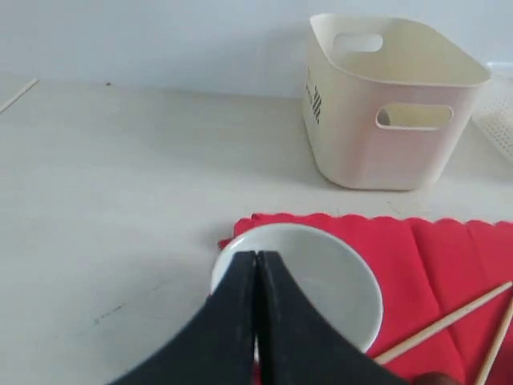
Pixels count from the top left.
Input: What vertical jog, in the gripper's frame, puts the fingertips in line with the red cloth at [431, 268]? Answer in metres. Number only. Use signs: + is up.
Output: -0.147
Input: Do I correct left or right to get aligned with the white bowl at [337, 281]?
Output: right
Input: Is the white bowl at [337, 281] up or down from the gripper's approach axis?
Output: down
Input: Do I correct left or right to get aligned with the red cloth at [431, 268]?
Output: right
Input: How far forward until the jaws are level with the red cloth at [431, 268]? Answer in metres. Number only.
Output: 0.226
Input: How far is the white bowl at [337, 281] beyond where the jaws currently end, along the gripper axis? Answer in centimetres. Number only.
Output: 18.3
